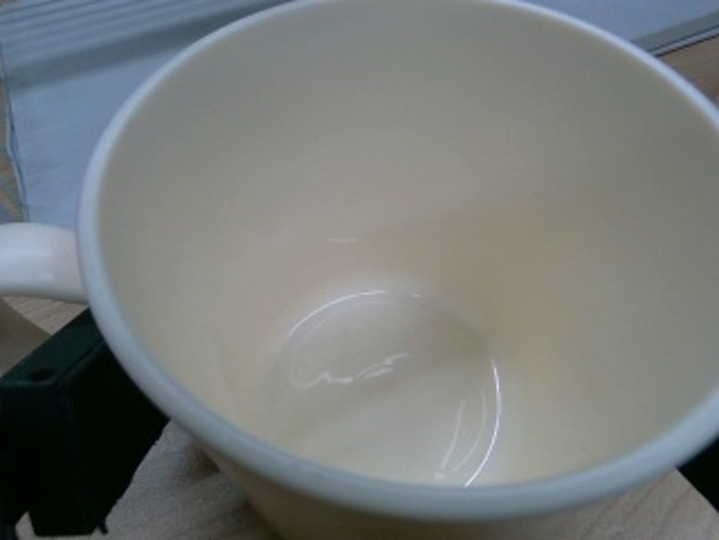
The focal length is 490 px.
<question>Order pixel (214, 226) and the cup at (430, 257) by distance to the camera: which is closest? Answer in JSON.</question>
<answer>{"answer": "pixel (214, 226)"}</answer>
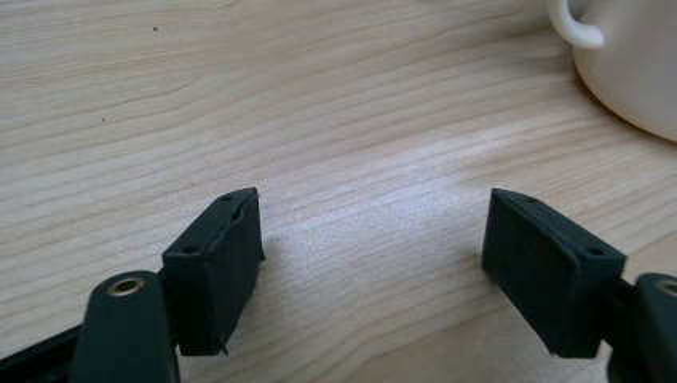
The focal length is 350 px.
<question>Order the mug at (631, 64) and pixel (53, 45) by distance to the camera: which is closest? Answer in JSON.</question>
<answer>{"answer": "mug at (631, 64)"}</answer>
